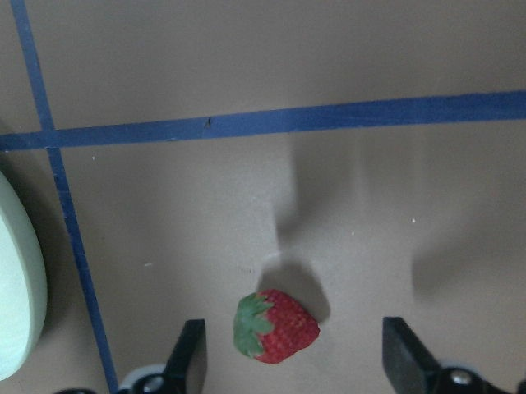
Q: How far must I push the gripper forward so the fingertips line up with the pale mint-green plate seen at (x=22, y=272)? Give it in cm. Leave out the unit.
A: 4.7
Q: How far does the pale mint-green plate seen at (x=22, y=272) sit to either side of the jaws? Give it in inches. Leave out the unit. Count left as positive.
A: 5.7
